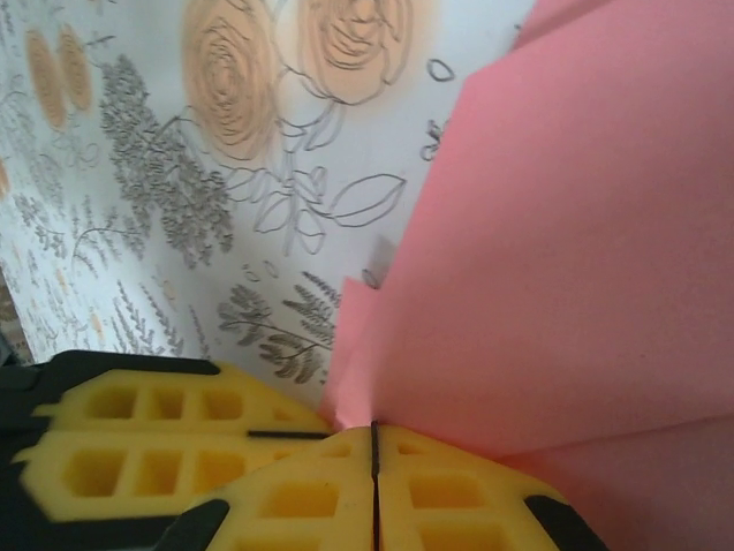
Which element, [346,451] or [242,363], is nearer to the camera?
[346,451]

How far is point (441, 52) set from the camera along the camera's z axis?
0.07 metres

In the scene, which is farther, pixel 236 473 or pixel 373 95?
pixel 236 473

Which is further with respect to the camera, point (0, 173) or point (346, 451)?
point (0, 173)

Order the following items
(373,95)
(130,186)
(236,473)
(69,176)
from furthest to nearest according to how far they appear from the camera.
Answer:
(69,176), (130,186), (236,473), (373,95)

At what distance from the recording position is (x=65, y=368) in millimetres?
106

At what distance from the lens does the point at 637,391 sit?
5.7 centimetres

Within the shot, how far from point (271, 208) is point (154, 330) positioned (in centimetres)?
11.5

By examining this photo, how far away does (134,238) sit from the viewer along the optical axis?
0.18 metres

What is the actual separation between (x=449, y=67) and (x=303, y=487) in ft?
0.22

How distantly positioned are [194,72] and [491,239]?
3.54 inches

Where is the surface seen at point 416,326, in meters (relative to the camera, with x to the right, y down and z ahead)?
(0.009, 0.009, 0.080)

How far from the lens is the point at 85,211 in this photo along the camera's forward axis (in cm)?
21.1

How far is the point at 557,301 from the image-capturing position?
0.202 feet

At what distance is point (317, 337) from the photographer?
0.11 m

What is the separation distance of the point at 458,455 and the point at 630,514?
0.084 feet

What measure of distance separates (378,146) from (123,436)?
7.9 cm

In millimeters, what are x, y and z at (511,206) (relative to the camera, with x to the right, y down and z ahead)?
(20, -10, 62)

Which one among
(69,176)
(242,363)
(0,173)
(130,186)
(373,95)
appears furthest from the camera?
(0,173)

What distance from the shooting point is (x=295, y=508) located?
0.232 ft

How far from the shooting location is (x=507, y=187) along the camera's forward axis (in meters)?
0.06

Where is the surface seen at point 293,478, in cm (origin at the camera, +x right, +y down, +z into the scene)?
(-1.1, 3.1, 6.9)

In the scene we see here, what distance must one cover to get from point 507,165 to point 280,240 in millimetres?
62
